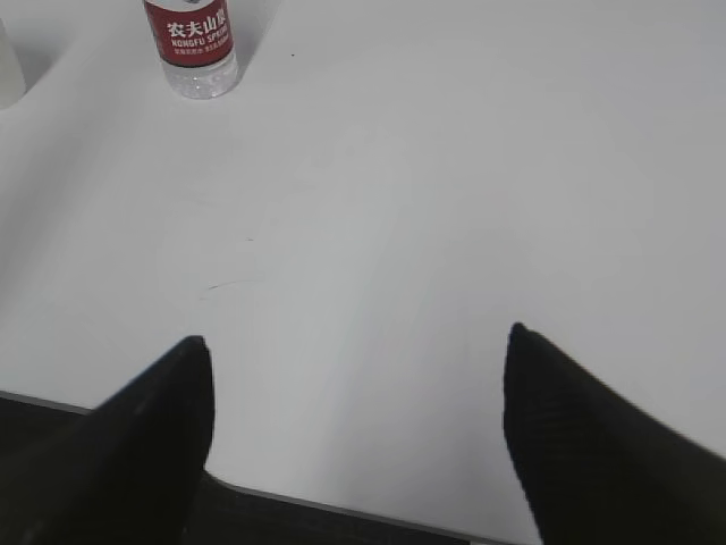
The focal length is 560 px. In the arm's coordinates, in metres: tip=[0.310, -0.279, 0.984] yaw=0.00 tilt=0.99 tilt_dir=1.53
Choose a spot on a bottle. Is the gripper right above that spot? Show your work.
Bottle: at (193, 28)
Where the gripper would land: (335, 509)
Offset right in the picture ≈ -0.111 m
Offset up in the picture ≈ 0.332 m
Picture right, in the arm's axes = (cos(yaw), sin(yaw)) = (cos(0.00), sin(0.00)) = (1.000, 0.000)
Picture up, in the arm's axes = (-sin(yaw), cos(yaw)) = (0.000, 1.000)
Move = offset right * picture right + offset up * picture up = -0.111 * (1.000, 0.000) + 0.332 * (0.000, 1.000) = (-0.111, 0.332) m
New position = tip + move = (0.310, -0.279) + (-0.111, 0.332) = (0.199, 0.053) m
Length of the move = sqrt((-0.111)^2 + 0.332^2) = 0.350 m
Lined up (within 0.02 m)? 0.350 >= 0.02, so no
